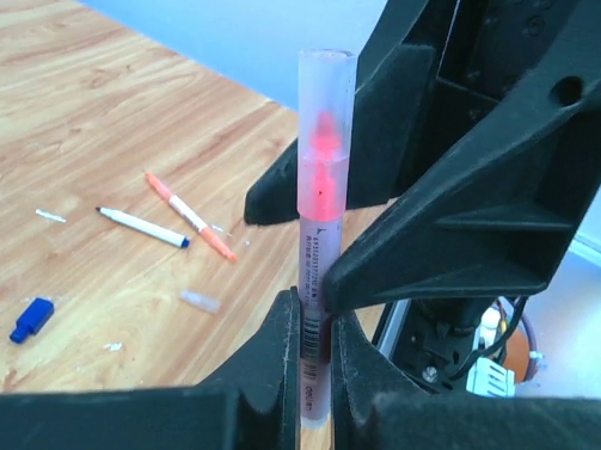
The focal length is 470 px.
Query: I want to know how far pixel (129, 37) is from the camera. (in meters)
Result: 0.703 metres
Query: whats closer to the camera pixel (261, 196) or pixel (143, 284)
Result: pixel (261, 196)
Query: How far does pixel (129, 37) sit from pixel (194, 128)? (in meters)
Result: 0.236 metres
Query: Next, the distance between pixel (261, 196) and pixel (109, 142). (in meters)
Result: 0.411 metres
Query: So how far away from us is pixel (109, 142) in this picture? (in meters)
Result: 0.506 metres
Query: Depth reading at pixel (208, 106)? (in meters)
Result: 0.626 metres
